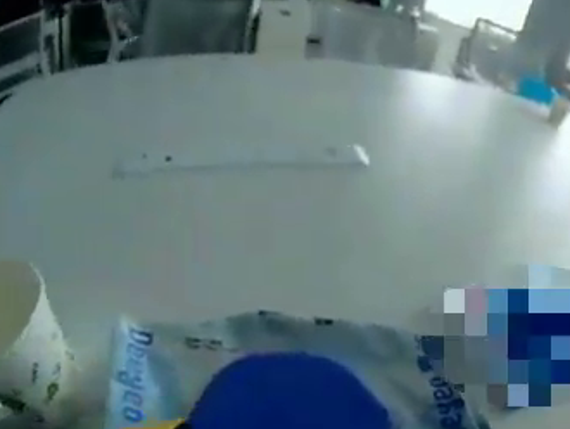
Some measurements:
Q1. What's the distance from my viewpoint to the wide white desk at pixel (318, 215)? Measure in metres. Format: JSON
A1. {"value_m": 0.338}

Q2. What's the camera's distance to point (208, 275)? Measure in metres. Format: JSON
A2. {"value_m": 0.269}

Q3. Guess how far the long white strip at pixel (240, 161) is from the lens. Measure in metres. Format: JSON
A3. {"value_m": 0.413}

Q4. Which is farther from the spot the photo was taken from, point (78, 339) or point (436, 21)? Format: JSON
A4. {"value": "point (436, 21)"}

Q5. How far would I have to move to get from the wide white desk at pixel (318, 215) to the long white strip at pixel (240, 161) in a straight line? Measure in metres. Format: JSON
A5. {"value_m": 0.127}

